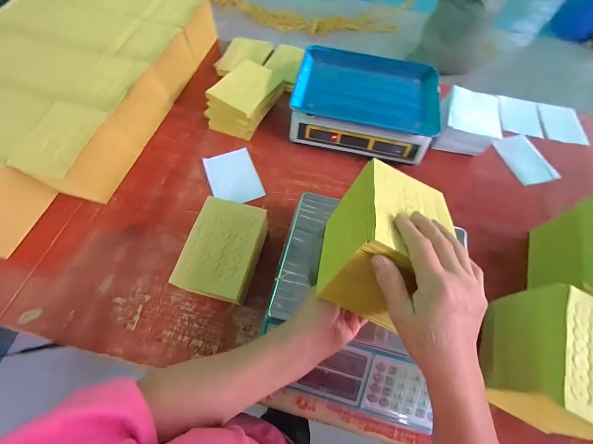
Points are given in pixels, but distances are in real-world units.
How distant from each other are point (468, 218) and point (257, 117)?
54.7 cm

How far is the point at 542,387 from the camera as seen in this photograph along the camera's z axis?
325 millimetres

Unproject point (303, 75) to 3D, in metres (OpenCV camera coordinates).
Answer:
(0.016, -0.335, 0.578)

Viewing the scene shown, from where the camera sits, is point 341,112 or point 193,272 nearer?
point 193,272

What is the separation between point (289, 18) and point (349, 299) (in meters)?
2.70

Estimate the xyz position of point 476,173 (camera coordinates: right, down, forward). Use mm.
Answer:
(438, -119, 617)

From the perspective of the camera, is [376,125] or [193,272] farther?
[376,125]

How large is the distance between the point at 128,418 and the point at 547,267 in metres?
0.69

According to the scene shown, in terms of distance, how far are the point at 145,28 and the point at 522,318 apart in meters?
1.00

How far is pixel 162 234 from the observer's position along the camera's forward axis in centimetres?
54.3

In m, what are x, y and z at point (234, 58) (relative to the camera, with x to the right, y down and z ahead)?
(-0.183, -0.486, 0.753)

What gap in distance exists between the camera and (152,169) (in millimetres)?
589

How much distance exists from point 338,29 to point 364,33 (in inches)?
9.15

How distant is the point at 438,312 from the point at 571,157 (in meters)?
0.82

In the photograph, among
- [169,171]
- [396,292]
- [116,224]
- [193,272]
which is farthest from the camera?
[169,171]

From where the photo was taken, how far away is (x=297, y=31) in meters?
2.29

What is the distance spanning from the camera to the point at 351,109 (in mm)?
581

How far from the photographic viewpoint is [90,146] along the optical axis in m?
0.48

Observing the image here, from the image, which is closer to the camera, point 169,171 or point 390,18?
point 169,171

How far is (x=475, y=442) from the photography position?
0.23 metres

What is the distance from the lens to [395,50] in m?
2.12

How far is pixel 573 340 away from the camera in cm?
32.5

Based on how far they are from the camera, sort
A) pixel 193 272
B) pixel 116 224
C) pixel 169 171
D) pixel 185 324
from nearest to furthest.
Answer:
1. pixel 193 272
2. pixel 185 324
3. pixel 116 224
4. pixel 169 171
